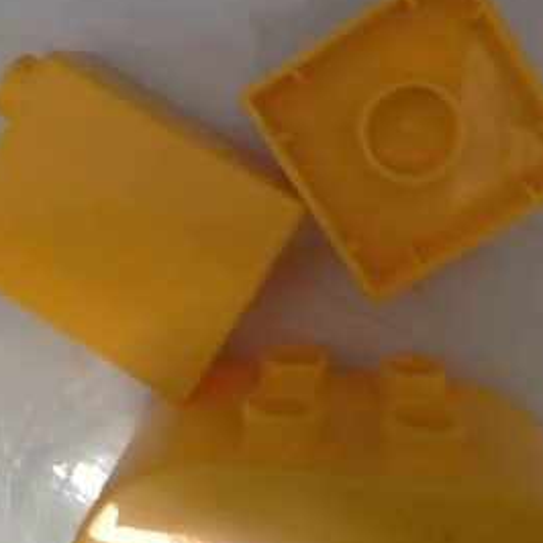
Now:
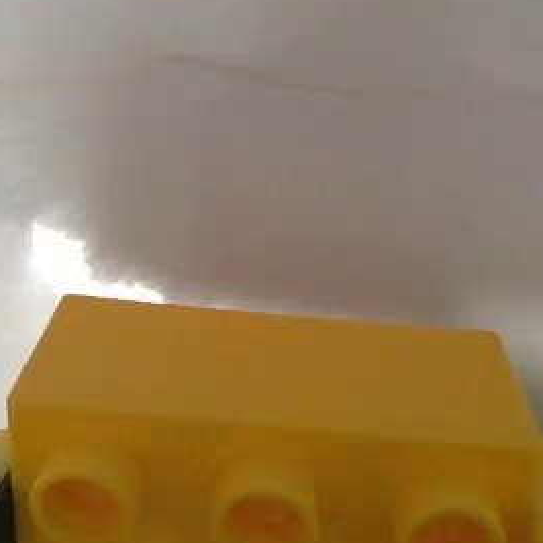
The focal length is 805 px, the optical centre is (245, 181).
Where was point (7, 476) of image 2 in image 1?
on the gripper
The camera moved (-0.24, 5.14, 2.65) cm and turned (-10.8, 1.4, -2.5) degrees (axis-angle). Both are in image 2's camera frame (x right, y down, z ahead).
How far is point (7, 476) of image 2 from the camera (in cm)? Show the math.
In image 1: it moves with the camera, so can't triangulate
Depth: about 7.8 cm
